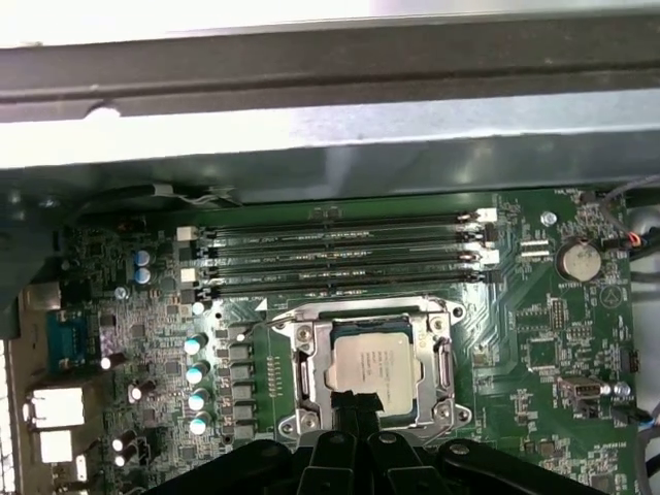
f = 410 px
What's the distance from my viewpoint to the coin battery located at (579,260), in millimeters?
212 millimeters.
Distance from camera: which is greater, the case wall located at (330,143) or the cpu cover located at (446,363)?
The cpu cover.
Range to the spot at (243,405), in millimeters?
210 millimeters.
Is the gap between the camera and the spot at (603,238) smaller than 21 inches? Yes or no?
Yes.
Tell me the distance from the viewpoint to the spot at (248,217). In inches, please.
8.4 inches.
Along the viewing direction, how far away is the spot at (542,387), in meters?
0.218 meters.
